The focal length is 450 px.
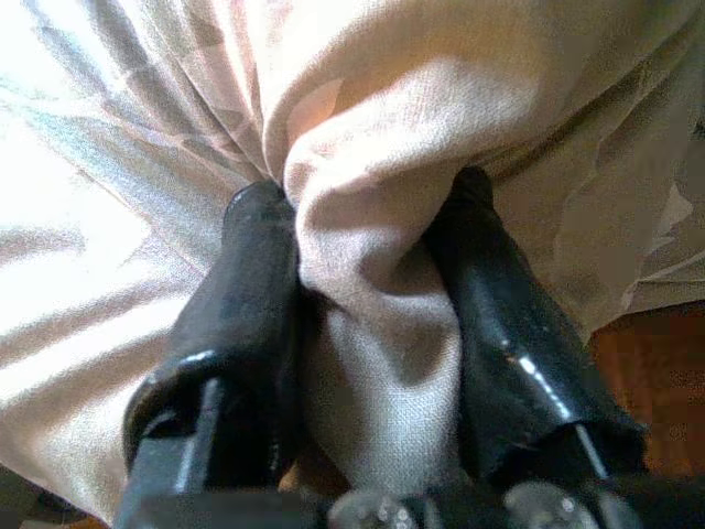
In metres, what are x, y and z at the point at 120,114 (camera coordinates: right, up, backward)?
(-0.049, 0.030, -0.092)

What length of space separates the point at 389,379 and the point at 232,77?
6.1 centimetres

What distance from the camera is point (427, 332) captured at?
0.060 meters

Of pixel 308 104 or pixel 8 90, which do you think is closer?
pixel 308 104

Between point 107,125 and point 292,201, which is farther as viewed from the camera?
point 107,125

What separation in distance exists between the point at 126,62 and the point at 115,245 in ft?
0.124

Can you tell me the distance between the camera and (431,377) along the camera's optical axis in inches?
2.34

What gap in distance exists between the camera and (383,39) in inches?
2.16

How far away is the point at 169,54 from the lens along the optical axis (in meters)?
0.085

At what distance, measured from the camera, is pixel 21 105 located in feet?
0.315

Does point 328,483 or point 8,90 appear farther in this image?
point 8,90

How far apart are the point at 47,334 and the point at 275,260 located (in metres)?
0.065

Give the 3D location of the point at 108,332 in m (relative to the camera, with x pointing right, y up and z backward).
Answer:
(-0.050, -0.015, -0.091)

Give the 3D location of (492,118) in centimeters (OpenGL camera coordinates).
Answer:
(1.8, 1.8, -5.6)

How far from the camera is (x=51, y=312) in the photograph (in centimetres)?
9.4

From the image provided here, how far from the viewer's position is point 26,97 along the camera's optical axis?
96 millimetres

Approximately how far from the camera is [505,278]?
6.0 centimetres

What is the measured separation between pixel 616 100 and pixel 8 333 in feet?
0.447

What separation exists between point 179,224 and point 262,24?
4.5 centimetres

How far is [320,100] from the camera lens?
0.202 ft

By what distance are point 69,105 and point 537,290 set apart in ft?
0.325
